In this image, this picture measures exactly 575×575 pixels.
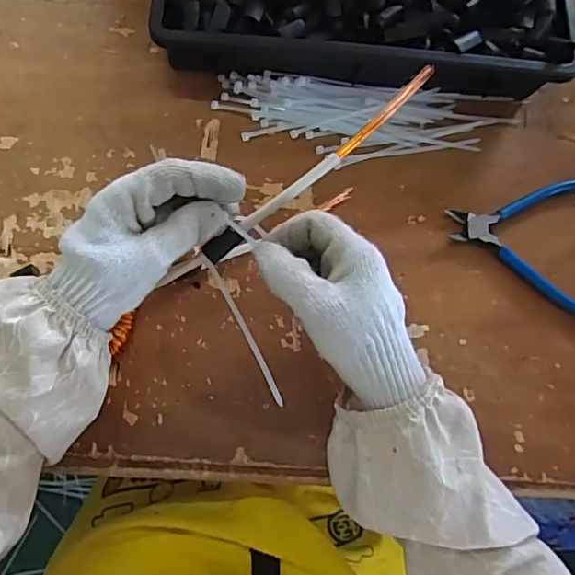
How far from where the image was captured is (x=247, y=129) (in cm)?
48.4

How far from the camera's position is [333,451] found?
388mm

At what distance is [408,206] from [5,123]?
0.365 metres

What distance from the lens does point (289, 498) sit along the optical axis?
0.486 m

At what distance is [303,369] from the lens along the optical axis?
44.4 cm

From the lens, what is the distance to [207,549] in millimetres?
467

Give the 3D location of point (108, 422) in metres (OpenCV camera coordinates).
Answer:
(-0.136, 0.101, 0.412)

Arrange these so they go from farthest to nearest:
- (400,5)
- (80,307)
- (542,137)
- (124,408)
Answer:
(542,137)
(400,5)
(124,408)
(80,307)

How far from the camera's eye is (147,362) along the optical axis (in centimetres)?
42.7

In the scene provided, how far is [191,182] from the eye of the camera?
1.087 ft

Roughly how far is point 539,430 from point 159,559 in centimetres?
32.2

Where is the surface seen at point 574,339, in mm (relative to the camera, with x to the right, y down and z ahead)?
(230, 40, 484)

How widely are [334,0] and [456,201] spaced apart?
20.8 cm

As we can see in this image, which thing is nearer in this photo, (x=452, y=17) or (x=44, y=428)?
(x=44, y=428)

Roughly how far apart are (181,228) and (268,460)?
193 millimetres

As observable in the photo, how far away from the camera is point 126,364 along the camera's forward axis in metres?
0.423

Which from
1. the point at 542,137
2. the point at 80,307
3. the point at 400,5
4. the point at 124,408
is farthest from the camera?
the point at 542,137

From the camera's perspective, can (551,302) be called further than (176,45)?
Yes

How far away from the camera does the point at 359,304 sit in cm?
34.4

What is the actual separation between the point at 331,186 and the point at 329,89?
0.304 ft

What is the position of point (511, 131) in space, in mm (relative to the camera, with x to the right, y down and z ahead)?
(206, -147, 527)

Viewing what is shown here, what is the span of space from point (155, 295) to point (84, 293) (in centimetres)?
12.1
